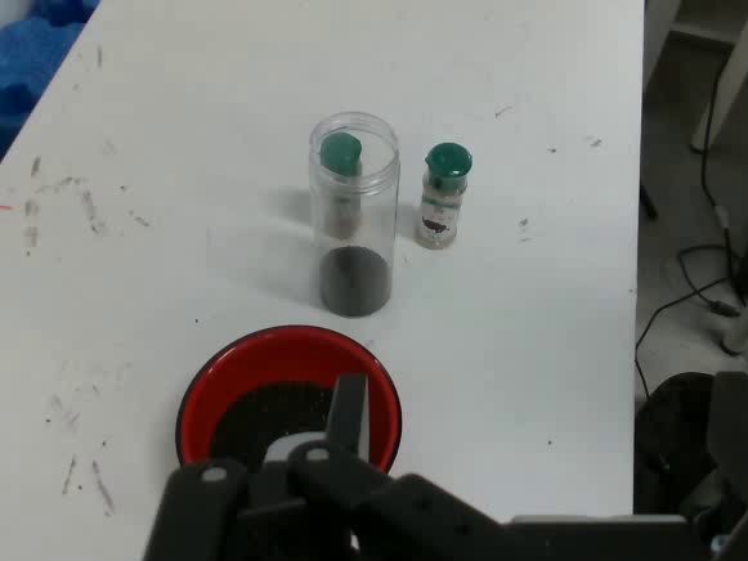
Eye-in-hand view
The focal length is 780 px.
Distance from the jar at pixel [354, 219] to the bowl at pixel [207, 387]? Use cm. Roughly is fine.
16 cm.
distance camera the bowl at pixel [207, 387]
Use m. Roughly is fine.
0.57 m.
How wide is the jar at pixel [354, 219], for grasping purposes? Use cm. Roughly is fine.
6 cm.
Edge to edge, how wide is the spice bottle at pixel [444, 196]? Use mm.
32 mm.
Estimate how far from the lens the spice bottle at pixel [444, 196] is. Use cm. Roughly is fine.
65 cm.
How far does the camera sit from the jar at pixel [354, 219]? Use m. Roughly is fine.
0.55 m.
